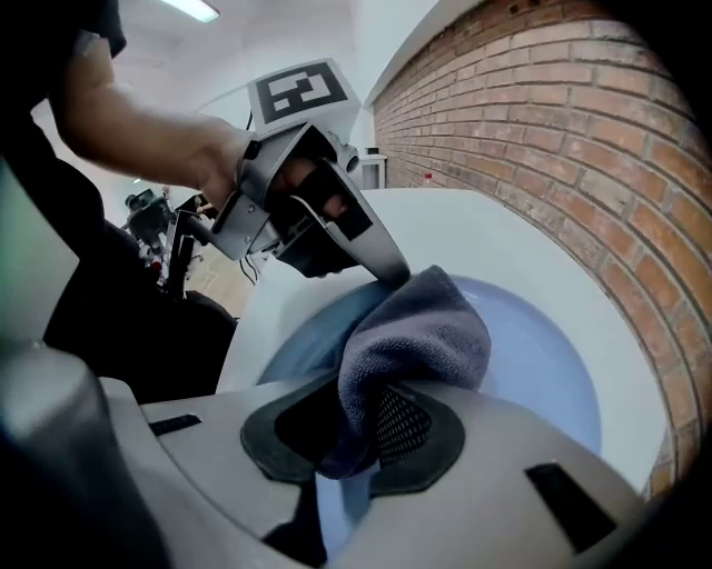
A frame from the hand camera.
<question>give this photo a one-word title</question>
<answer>gripping</answer>
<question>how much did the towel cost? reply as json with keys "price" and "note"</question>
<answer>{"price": null, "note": "can't tell the price from the photo"}</answer>
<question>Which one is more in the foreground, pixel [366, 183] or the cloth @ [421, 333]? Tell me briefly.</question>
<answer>The cloth @ [421, 333].</answer>
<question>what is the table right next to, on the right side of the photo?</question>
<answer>the table is next to a brick wall.</answer>
